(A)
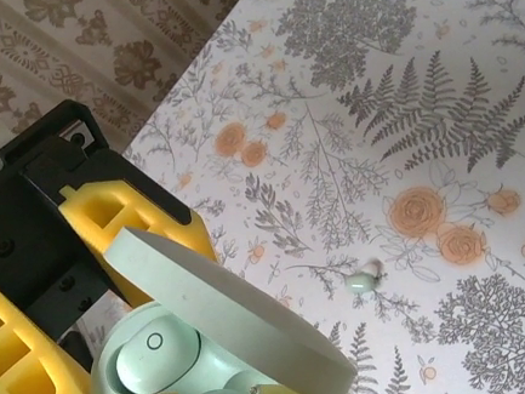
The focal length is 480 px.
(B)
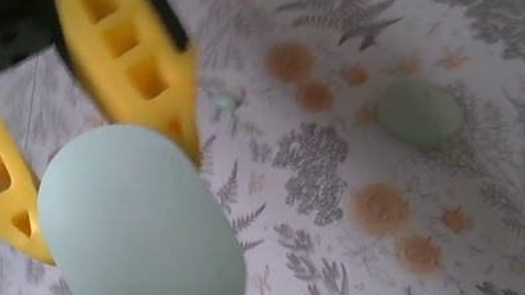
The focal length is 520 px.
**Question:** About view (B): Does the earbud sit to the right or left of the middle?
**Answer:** right

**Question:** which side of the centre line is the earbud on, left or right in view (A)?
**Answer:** left

